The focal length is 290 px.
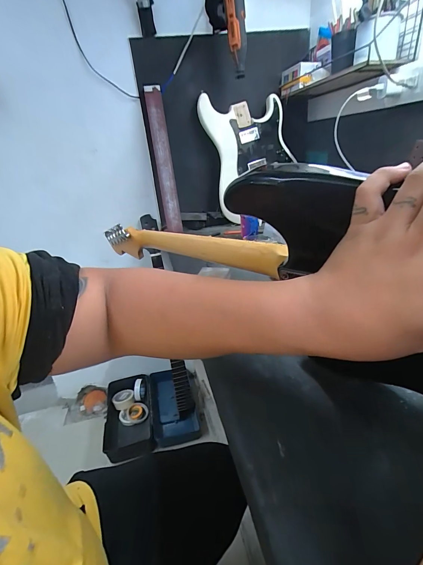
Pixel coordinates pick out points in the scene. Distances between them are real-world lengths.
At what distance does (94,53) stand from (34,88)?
11.49 inches

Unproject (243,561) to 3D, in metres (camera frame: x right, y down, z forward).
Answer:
(0.087, 0.756, 0.786)

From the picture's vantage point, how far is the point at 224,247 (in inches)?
18.10

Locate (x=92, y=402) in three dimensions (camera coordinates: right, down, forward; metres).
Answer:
(-0.579, 0.587, 1.417)

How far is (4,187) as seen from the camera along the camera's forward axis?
40.41 inches

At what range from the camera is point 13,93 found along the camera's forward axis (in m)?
1.008

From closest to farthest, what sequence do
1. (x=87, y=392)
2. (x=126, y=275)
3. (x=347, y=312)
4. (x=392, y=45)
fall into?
(x=347, y=312)
(x=126, y=275)
(x=392, y=45)
(x=87, y=392)

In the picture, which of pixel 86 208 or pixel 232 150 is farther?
pixel 86 208

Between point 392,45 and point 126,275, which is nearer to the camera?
point 126,275

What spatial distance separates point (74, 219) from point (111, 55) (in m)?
0.548

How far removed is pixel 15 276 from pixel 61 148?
3.309ft

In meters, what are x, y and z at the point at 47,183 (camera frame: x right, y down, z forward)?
(-0.611, -0.367, 1.081)

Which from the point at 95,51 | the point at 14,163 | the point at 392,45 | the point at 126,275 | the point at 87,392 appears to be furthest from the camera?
the point at 87,392

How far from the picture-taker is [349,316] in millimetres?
209

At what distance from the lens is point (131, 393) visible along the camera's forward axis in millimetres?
1337

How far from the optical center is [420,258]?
0.631ft

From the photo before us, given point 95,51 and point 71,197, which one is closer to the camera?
point 95,51

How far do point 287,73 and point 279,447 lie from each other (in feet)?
3.642

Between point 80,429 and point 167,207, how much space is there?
3.369 ft

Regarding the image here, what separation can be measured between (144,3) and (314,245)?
3.121 ft

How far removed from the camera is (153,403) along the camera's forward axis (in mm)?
1313

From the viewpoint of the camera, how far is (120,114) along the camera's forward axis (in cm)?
96.0

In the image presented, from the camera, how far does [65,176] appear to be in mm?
1092
